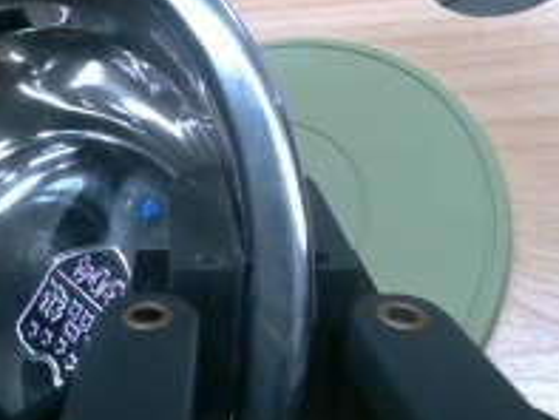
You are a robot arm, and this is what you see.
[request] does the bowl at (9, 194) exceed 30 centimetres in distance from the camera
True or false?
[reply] false
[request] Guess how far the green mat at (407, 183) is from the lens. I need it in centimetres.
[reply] 19.5 centimetres
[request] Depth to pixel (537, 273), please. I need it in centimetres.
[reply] 17.5 centimetres
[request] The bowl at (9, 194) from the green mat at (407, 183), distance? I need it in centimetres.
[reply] 11.6 centimetres
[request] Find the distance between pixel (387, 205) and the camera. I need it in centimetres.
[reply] 19.3 centimetres
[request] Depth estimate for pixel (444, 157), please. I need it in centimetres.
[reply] 19.5 centimetres
